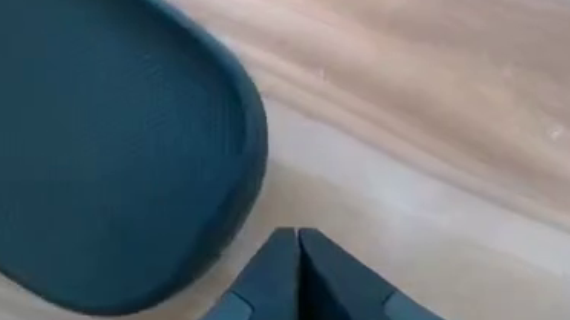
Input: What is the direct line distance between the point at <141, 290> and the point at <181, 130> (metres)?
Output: 0.046 meters
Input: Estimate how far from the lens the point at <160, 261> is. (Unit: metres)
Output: 0.138 meters
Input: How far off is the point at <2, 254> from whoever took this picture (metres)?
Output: 0.137 meters
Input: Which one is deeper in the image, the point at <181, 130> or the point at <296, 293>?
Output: the point at <181, 130>
